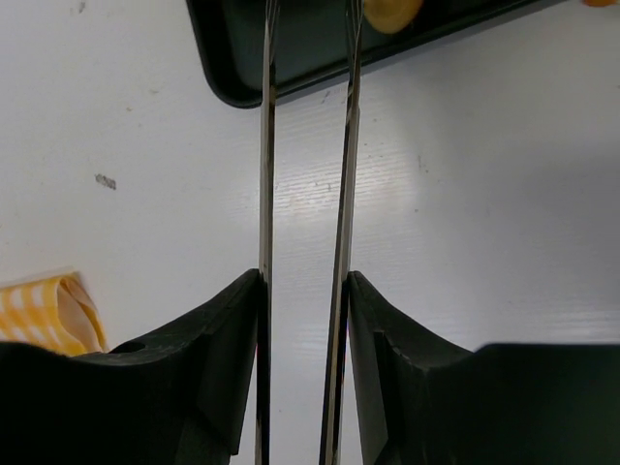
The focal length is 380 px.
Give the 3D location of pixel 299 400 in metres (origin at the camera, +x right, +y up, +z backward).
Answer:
(-0.017, -0.154, -0.341)

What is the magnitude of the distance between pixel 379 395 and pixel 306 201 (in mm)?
239

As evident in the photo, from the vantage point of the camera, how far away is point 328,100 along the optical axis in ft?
0.916

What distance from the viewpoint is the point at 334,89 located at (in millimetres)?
276

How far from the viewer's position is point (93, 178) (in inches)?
15.70

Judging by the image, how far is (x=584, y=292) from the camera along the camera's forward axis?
0.770ft

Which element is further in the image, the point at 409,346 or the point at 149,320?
the point at 149,320

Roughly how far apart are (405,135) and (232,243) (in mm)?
175

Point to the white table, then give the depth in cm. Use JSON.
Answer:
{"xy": [465, 242], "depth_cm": 25.9}

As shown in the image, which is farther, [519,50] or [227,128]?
[227,128]

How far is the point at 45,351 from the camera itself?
0.039 m

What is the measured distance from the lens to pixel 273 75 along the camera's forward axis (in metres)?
0.287

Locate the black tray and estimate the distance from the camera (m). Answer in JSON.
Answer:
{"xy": [224, 59], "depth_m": 0.296}

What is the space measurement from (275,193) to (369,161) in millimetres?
83

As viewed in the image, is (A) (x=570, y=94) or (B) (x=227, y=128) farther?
(B) (x=227, y=128)

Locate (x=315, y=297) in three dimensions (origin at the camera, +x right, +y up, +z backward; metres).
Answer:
(-0.003, -0.056, -0.314)

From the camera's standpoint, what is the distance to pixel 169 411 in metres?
0.061

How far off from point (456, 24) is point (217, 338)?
0.231 metres

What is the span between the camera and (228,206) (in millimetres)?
334
